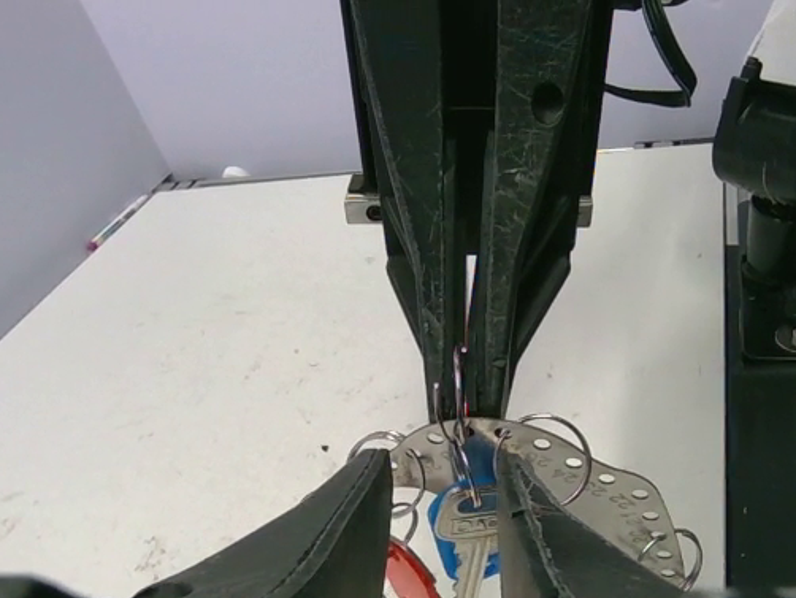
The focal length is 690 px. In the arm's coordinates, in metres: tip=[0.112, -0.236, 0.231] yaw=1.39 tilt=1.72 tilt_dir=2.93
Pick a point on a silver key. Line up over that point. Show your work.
Silver key: at (466, 527)
Where the gripper would land: (474, 562)
Error right in the picture ≈ -0.001 m
Error up in the picture ≈ 0.005 m
Picture right, in the arm's axes = (cos(yaw), sin(yaw)) = (cos(1.39), sin(1.39)) = (0.180, 0.984)
Picture up, in the arm's axes = (-sin(yaw), cos(yaw)) = (-0.984, 0.180)
Move = error right × picture right + error up × picture up = -0.001 × (0.180, 0.984) + 0.005 × (-0.984, 0.180) = (-0.005, 0.000) m
New position = tip + move = (0.112, -0.236) + (-0.005, 0.000) = (0.107, -0.236) m
Length of the move = √((-0.005)² + 0.000²) = 0.005 m
Already lined up (within 0.02 m)? 0.005 < 0.02, so yes
